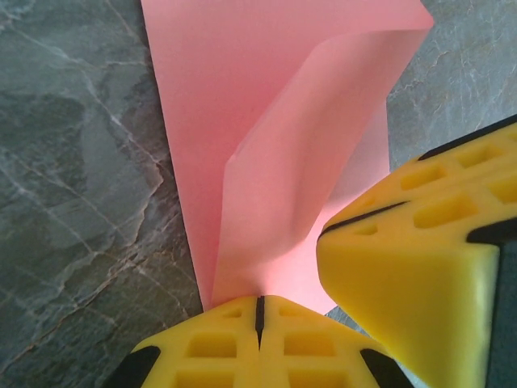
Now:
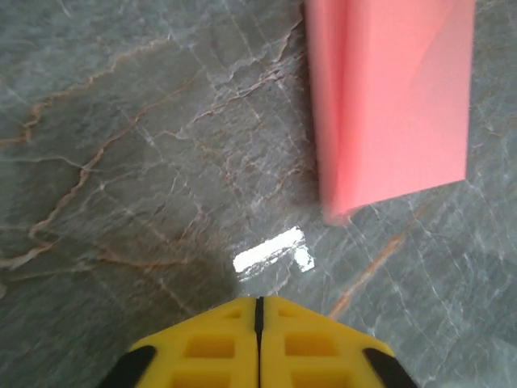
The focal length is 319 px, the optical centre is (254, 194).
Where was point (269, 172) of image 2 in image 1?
hidden
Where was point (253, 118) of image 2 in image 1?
[105, 325]
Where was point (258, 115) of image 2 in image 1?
[112, 320]
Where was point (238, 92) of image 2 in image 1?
[76, 303]
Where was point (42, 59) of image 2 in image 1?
out of view
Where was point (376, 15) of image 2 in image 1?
[266, 144]
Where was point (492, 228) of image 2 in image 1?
hidden
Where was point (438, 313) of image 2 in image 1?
out of view
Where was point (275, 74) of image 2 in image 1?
[132, 260]
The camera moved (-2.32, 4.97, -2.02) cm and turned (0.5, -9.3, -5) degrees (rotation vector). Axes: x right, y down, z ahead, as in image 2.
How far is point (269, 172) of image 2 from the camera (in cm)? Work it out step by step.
Same point in image 1: hidden, so can't triangulate
Depth ≈ 9.9 cm
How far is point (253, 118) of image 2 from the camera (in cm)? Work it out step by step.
Same point in image 1: (105, 325)
Lens distortion: small
Corrected for the turn = (105, 325) rotated by (-0.5, 9.3, 5) degrees = (154, 310)
Parallax in y = 310 - 118 = 192 px
Pixels from centre = 310 - 194 = 116 px
Depth = (focal length * move down - pixels from centre * move ahead) / parallax = (319 * 4.97 - 116 * (-2.02)) / 192 = (1585.43 - (-234.32)) / 192 = 1819.75 / 192 = 9.5 cm
